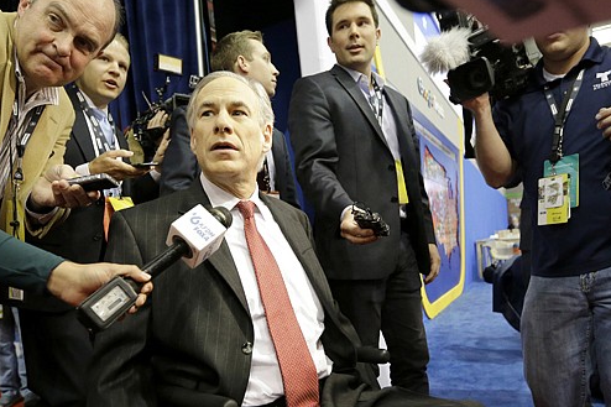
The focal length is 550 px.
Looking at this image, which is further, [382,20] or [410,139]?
[382,20]

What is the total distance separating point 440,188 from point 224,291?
6218mm

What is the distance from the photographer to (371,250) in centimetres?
222

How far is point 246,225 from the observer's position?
1418mm

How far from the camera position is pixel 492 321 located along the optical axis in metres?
5.95

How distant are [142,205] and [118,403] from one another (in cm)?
50

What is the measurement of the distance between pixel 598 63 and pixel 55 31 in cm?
167

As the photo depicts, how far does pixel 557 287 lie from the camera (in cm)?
185

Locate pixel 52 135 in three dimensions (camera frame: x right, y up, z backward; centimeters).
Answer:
(-78, 21, -167)

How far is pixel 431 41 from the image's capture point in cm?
148

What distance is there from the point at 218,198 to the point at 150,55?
111 inches

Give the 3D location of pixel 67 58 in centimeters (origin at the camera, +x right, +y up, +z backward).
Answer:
(-62, 37, -142)

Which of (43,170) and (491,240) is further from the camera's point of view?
(491,240)

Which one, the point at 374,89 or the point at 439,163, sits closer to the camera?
the point at 374,89

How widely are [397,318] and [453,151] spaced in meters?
6.96

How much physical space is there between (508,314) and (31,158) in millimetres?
3381

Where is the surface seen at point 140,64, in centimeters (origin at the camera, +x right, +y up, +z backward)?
(-121, 100, -402)

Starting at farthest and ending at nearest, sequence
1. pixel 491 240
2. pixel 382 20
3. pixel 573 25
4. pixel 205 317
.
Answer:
pixel 491 240 > pixel 382 20 > pixel 205 317 > pixel 573 25

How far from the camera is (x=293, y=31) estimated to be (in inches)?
227

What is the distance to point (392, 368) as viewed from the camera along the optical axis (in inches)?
93.9

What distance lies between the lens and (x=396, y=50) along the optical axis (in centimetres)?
573

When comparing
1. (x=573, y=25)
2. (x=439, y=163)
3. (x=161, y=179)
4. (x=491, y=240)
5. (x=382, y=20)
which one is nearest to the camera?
(x=573, y=25)

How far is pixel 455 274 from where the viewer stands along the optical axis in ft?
27.1
